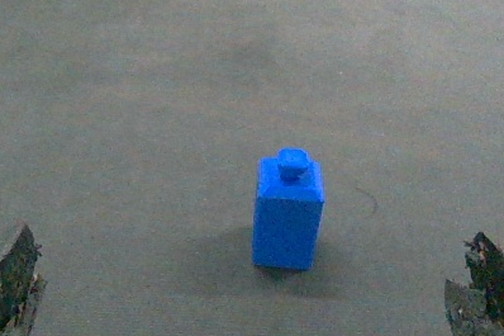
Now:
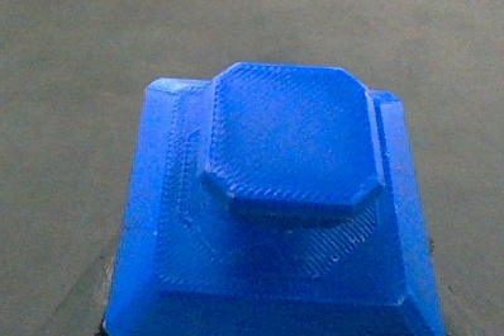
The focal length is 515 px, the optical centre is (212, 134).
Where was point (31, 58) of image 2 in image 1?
[6, 51]
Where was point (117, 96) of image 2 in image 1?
[93, 86]
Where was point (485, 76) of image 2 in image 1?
[457, 63]
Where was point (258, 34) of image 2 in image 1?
[235, 26]
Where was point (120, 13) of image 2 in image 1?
[97, 7]
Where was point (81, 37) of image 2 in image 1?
[58, 30]
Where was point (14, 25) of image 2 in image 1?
out of view
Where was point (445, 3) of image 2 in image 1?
out of view
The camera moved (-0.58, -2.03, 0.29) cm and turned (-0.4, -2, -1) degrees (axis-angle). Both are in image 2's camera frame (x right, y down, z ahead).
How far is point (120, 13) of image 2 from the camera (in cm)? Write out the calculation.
In image 1: (97, 7)
Lens distortion: small
Without the rotation = (97, 7) rotated by (0.4, 2, 1) degrees = (118, 2)
Shift in y = 2 - 13 = -11 px
Pixels from centre = 2 - 134 = -132 px
Depth = (focal length · move down - pixels from centre · move ahead) / shift = (515 · (-2.03) - (-132) · 0.29) / (-11) = (-1045.45 - (-38.28)) / (-11) = -1007.17 / (-11) = 91.6 cm
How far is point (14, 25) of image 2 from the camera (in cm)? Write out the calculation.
In image 1: out of view, so can't triangulate
Depth ≈ 85.1 cm
